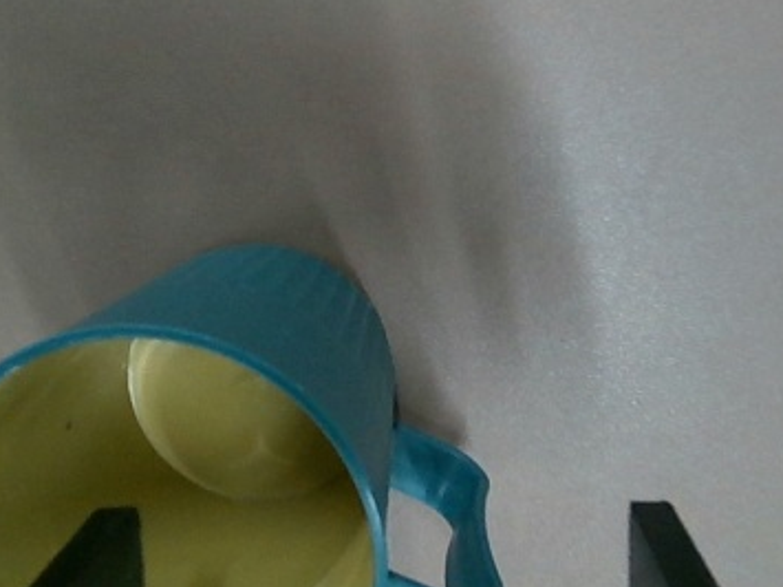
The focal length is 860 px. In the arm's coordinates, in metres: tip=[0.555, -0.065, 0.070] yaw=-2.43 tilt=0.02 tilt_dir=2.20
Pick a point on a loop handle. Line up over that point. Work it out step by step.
Loop handle: at (459, 550)
Going straight down, the gripper lands at: (386, 521)
Gap right in the picture ≈ 0.014 m
Gap up in the picture ≈ -0.020 m
Picture right, in the arm's axes = (cos(yaw), sin(yaw)) = (cos(-2.43), sin(-2.43)) = (-0.757, -0.653)
Picture up, in the arm's axes = (-sin(yaw), cos(yaw)) = (0.653, -0.757)
Move = gap right * picture right + gap up * picture up = 0.014 * (-0.757, -0.653) + (-0.020) * (0.653, -0.757) = (-0.024, 0.006) m
Goal = tip + move = (0.555, -0.065) + (-0.024, 0.006) = (0.531, -0.059) m
Length of the move = sqrt((-0.024)^2 + 0.006^2) = 0.025 m
Lined up already (within 0.02 m)? 0.025 >= 0.02, so no
